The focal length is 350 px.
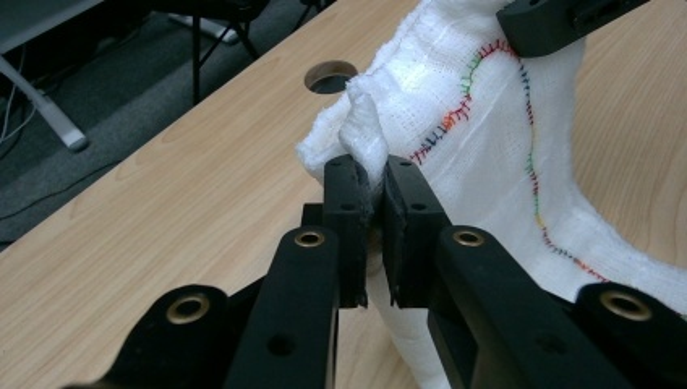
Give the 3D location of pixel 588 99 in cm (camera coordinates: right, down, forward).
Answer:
(18.8, -7.3, 26.7)

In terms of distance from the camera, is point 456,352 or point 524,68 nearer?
point 456,352

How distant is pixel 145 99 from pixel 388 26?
4.647 ft

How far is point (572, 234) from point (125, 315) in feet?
0.874

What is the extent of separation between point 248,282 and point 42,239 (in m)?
0.168

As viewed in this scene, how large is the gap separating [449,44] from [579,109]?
0.194 m

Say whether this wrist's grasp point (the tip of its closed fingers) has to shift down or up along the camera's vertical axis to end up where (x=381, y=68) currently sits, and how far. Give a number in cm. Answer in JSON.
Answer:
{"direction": "up", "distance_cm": 4.5}

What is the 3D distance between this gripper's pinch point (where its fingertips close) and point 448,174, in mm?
32

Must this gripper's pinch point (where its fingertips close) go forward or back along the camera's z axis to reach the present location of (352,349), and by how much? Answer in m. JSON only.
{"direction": "forward", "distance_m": 0.075}

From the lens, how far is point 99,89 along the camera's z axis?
5.035 ft

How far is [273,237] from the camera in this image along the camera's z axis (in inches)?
9.15

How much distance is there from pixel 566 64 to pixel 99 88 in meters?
1.876

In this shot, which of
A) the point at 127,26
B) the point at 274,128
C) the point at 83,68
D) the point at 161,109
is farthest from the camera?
the point at 127,26

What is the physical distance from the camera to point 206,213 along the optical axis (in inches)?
9.89

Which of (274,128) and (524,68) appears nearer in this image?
(524,68)

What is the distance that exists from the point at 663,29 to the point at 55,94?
6.633ft

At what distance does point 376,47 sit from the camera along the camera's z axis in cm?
34.1

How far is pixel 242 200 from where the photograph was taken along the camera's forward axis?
25.4 cm

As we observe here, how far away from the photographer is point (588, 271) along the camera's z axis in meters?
0.186

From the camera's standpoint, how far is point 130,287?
22.4cm

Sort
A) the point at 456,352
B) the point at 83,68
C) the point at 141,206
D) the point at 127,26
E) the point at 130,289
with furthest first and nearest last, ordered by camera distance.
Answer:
the point at 127,26 > the point at 83,68 > the point at 141,206 > the point at 130,289 > the point at 456,352

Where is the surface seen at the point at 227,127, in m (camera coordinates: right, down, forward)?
(-0.099, -0.058, 0.301)

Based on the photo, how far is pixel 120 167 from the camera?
0.949 feet

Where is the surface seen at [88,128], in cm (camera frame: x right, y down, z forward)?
(-101.8, -26.3, 139.0)

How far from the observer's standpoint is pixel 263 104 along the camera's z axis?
0.313m

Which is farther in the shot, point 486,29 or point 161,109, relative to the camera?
point 161,109

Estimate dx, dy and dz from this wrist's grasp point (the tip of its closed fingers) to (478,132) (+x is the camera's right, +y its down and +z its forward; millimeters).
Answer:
(40, -25, 17)
